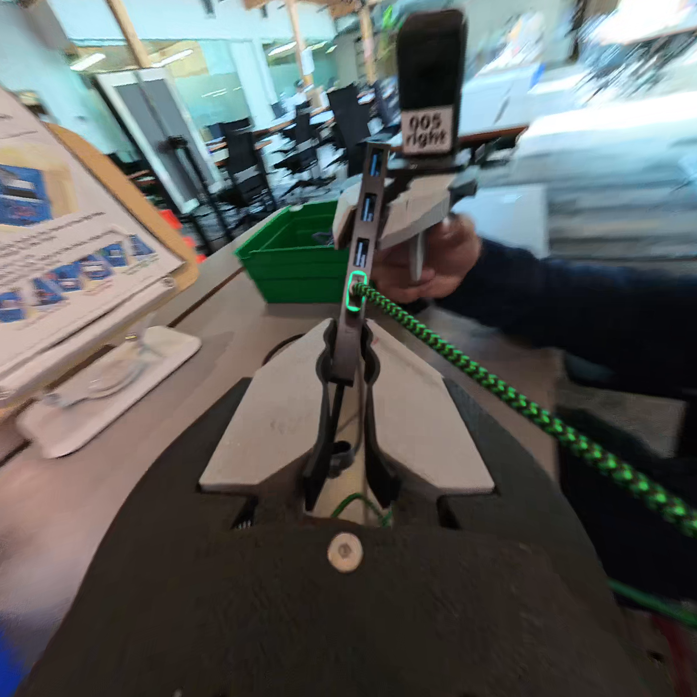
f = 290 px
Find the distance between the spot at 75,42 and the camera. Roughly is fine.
183 inches.
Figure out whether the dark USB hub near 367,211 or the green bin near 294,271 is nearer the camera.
The dark USB hub.
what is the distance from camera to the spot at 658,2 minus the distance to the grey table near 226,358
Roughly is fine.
139 inches.
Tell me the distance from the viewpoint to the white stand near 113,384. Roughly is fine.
17 inches.
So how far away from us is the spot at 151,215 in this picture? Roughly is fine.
16 inches.
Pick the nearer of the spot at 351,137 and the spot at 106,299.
The spot at 106,299.
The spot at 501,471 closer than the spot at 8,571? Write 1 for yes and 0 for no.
1
